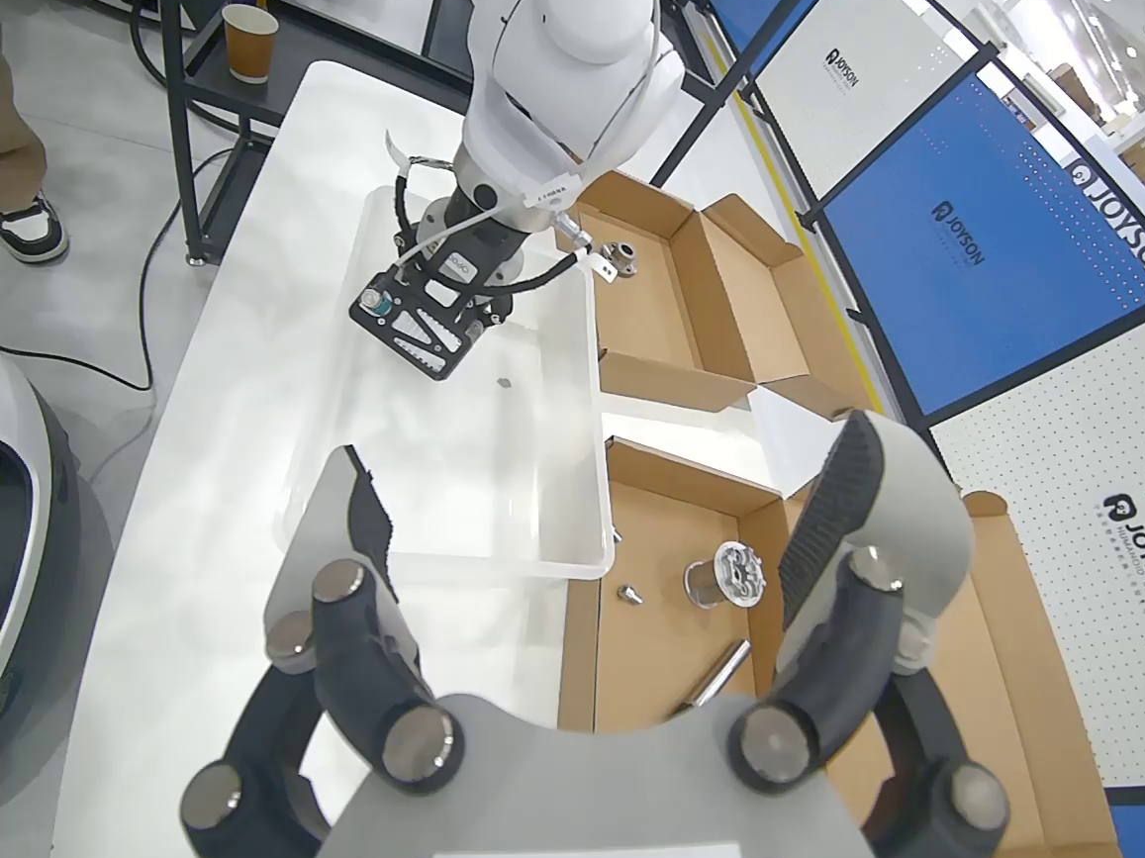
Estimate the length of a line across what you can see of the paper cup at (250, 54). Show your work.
Actual span ~ 10.4 cm
Edges: (250, 5), (250, 82)
Span in the image = 82 - 5 = 77 px
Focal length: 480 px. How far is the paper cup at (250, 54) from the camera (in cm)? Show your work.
Depth = focal length * actual span / span in the image = 480 * 10.4 / 77 = 64.8 cm
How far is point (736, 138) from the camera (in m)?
2.50
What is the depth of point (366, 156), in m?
0.48
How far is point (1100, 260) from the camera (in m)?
1.64
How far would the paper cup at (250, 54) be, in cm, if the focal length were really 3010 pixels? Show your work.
Depth = focal length * actual span / span in the image = 3010 * 10.4 / 77 = 406.5 cm
